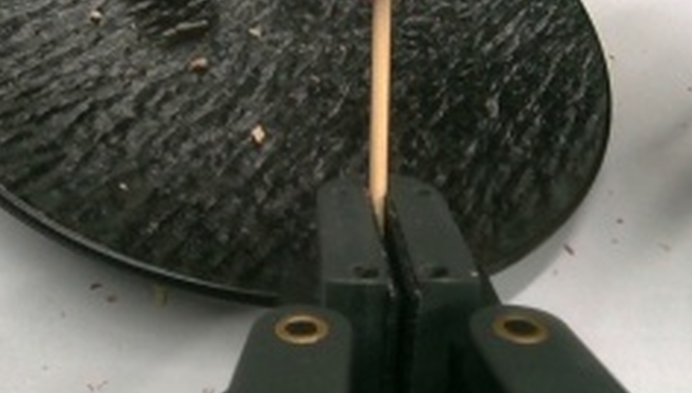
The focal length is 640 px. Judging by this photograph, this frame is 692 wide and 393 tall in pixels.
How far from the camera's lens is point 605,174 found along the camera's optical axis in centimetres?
21.1

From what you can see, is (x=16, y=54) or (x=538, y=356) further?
(x=16, y=54)

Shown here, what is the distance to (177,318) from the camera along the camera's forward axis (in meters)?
0.144

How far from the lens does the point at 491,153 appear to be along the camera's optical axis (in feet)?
0.588

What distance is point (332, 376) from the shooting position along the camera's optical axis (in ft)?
0.209

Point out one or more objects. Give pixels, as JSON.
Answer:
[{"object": "thin wooden skewer", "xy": [382, 86]}]

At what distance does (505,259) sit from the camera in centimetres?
15.1

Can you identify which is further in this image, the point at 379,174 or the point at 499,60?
the point at 499,60

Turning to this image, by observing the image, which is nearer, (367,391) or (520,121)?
(367,391)

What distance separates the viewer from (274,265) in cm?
13.5

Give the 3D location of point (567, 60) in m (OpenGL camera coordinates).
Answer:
(0.070, 0.043, -0.206)

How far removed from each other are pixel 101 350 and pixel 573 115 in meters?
0.144

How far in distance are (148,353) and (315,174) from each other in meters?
0.059

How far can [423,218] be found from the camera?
0.296 feet

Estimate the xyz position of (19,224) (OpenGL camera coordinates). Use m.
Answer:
(-0.077, -0.007, -0.145)

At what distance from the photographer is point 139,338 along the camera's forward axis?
0.454ft

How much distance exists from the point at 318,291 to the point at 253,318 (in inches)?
2.73

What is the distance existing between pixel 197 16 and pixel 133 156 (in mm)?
60
